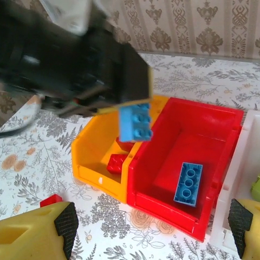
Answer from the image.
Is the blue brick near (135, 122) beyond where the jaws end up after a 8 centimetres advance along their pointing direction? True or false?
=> True
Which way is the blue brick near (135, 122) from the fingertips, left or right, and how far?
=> 1.6 centimetres left
